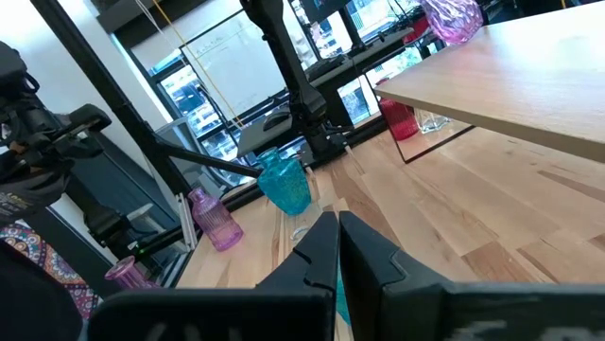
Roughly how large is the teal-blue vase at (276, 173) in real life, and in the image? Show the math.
Real span: about 13.1 cm
Edge pixels: (259, 156), (308, 205)
Span in the image = sqrt((308 - 259)^2 + (205 - 156)^2) = 69 px
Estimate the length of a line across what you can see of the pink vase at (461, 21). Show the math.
Real span: about 7.2 cm
Edge pixels: (428, 21), (482, 21)
Span in the image = 482 - 428 = 54 px
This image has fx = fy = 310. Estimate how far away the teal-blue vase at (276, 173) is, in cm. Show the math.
Distance from the camera = focal length * real span / span in the image = 310 * 13.1 / 69 = 58.9 cm
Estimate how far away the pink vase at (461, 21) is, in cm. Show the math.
Distance from the camera = focal length * real span / span in the image = 310 * 7.2 / 54 = 41.3 cm
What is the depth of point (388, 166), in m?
0.572
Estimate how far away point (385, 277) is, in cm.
6.2
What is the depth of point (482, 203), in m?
0.362
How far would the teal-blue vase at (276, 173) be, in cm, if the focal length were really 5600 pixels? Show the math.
Distance from the camera = focal length * real span / span in the image = 5600 * 13.1 / 69 = 1063.2 cm
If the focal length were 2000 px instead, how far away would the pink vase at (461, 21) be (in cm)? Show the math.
Distance from the camera = focal length * real span / span in the image = 2000 * 7.2 / 54 = 266.7 cm
